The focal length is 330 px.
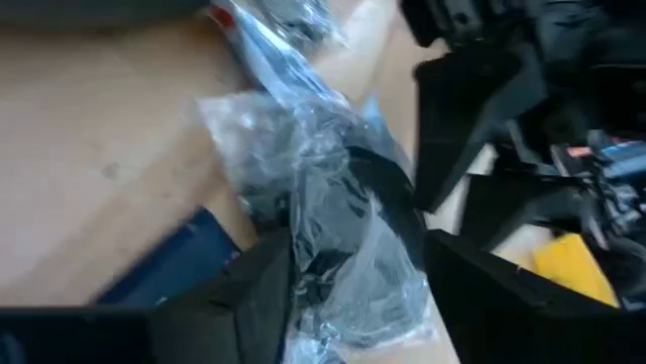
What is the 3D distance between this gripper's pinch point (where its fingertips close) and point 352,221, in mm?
11

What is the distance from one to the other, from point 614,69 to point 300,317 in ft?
0.57

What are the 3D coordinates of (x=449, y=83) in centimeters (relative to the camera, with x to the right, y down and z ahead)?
(5.9, -4.7, 15.4)

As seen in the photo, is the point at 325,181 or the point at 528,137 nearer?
the point at 325,181

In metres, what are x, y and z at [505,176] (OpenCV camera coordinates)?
(0.106, -0.005, 0.193)

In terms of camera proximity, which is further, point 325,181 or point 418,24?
point 418,24

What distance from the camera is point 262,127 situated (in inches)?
4.76

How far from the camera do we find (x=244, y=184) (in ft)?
0.38

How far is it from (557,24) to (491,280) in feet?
0.48

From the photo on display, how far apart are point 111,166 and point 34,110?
0.02 m

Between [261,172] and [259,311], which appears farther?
[261,172]

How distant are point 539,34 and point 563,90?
0.141 ft

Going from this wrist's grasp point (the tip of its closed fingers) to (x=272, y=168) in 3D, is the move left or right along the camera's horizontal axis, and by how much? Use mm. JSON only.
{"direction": "left", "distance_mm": 29}

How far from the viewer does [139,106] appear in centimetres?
11.1

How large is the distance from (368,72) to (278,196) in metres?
0.18

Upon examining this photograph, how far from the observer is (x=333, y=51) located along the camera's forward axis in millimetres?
230

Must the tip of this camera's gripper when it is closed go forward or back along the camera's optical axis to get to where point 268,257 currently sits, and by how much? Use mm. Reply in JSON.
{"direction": "back", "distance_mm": 27}

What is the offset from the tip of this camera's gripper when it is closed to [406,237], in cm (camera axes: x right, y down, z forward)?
(2.3, 0.3, 2.6)

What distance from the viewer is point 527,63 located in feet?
0.42

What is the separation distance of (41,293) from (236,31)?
109 mm

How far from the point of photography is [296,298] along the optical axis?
0.338 ft

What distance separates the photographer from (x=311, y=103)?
13.4 cm

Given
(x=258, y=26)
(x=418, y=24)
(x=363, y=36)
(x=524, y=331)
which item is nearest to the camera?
(x=524, y=331)

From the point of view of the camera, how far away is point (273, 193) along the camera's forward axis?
0.370 feet

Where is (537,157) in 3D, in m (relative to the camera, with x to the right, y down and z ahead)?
(0.119, -0.015, 0.182)

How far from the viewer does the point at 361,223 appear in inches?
4.78

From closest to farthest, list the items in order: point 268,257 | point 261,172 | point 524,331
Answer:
1. point 524,331
2. point 268,257
3. point 261,172
